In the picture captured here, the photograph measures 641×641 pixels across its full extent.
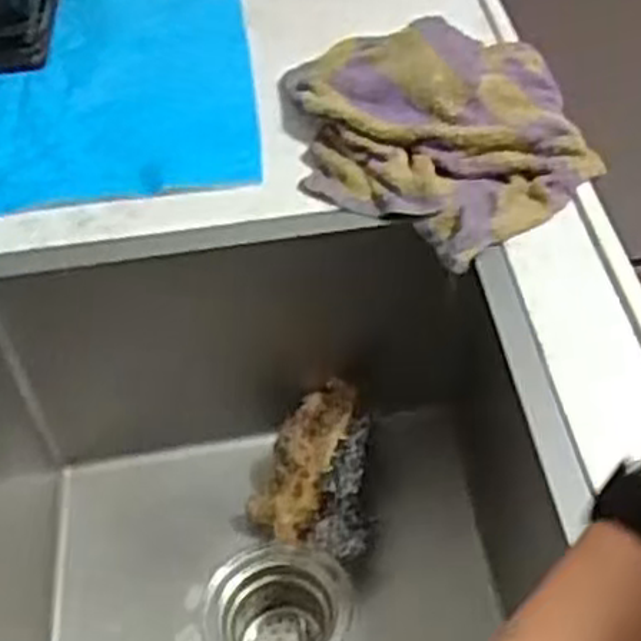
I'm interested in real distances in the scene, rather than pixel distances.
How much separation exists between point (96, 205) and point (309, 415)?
0.740 ft

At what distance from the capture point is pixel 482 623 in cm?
73.5

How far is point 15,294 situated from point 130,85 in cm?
24.0

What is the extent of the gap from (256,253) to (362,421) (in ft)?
0.53

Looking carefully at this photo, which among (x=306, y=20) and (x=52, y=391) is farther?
(x=306, y=20)

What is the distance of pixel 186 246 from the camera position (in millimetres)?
713

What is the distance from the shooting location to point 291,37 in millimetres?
932

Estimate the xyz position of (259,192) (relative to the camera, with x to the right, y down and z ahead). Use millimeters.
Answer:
(-44, -95, 739)

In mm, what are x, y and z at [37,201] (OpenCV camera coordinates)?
(-206, -88, 755)

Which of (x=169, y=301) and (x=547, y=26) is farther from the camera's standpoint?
(x=547, y=26)

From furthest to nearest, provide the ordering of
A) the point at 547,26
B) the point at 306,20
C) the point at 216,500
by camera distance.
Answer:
1. the point at 547,26
2. the point at 306,20
3. the point at 216,500

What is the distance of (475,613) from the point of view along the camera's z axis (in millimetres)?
740

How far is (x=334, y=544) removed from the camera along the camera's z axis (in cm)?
75.0

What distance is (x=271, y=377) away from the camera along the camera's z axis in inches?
32.15

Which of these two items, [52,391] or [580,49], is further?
[580,49]

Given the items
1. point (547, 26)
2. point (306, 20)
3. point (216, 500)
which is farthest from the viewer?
point (547, 26)

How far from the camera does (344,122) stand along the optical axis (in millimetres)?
749

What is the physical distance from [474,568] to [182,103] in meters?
0.44

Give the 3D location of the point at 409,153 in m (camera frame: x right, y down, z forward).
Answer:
(0.066, -0.123, 0.727)

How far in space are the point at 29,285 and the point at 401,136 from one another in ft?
0.93

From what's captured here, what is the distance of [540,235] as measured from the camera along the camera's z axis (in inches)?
27.04

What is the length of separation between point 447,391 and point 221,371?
0.19 meters

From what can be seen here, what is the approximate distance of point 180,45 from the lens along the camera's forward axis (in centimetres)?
89.5
